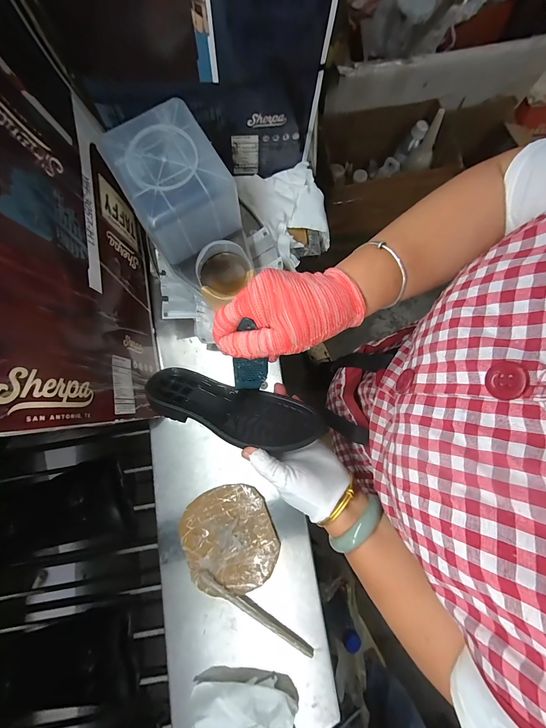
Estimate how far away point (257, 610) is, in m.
0.442
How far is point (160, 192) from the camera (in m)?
0.392
